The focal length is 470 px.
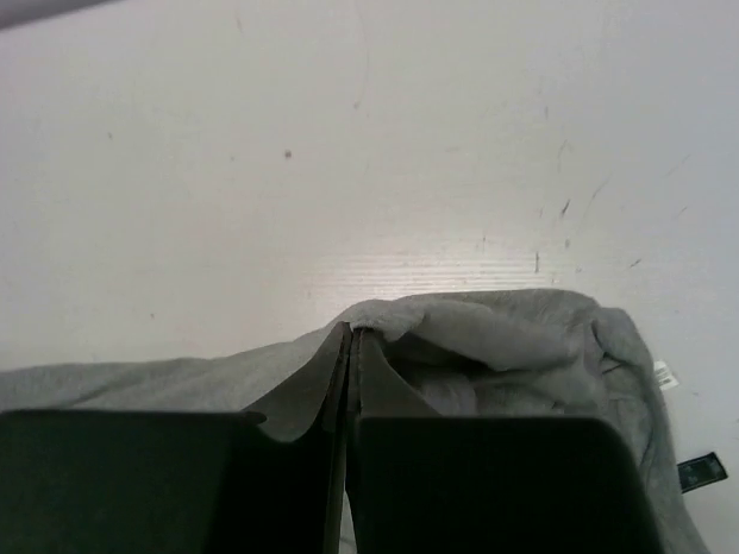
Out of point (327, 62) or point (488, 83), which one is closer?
point (488, 83)

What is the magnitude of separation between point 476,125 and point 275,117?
0.180 meters

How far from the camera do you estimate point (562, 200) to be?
33.6cm

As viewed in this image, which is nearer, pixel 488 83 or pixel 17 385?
pixel 488 83

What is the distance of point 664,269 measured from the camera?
0.307m

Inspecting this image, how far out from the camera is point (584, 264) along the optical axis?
12.69 inches

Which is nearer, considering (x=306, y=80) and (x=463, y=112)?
(x=463, y=112)

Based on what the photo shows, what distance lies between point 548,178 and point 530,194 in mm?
17

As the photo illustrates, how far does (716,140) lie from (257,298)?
358 mm

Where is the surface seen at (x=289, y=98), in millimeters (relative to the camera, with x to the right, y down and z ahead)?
(-72, -162, 423)

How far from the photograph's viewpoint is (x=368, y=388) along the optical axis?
0.091m

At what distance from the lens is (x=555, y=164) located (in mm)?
343

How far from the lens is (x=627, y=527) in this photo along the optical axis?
0.029m

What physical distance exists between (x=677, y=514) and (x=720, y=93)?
0.281 metres

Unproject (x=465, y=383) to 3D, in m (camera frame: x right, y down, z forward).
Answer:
(0.061, 0.068, 0.295)

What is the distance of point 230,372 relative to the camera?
0.375m

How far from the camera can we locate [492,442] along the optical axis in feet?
0.107

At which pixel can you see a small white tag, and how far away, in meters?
(663, 373), 0.295 meters
